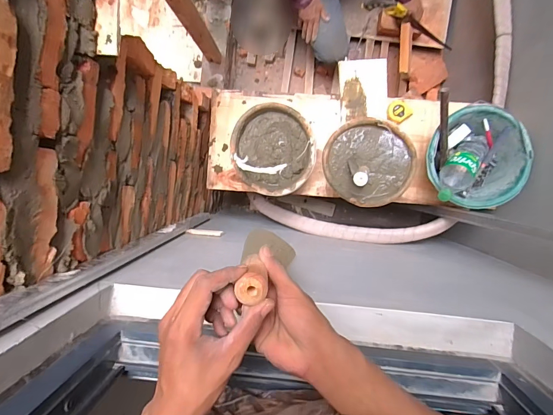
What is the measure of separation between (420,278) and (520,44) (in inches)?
32.40

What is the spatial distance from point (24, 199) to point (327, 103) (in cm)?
92.1

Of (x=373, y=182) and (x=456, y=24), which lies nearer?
(x=373, y=182)

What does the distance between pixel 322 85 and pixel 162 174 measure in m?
1.054

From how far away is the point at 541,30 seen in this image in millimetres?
952

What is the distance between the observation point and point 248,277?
0.328 meters

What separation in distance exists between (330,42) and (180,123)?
723 mm

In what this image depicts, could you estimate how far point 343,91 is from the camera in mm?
1119

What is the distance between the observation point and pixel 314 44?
4.518 feet

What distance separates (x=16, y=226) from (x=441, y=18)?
180.0 centimetres

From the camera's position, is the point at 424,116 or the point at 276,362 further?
the point at 424,116

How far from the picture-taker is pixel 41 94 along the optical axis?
18.12 inches

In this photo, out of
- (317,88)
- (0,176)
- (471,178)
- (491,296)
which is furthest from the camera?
(317,88)

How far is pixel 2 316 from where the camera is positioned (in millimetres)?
386

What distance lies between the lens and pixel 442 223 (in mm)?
1122

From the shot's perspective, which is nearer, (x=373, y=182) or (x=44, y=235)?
(x=44, y=235)

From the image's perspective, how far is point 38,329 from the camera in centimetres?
41.3

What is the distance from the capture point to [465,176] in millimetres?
939

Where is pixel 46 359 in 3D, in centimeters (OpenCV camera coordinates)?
(-27.8, 18.4, 43.7)

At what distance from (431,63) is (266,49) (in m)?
0.765

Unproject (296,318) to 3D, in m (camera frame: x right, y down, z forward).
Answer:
(0.021, 0.112, 0.356)

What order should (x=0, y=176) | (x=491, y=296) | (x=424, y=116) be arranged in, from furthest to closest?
(x=424, y=116), (x=491, y=296), (x=0, y=176)

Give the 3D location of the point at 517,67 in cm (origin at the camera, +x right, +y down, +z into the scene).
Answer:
(75.4, -43.8, 105.3)
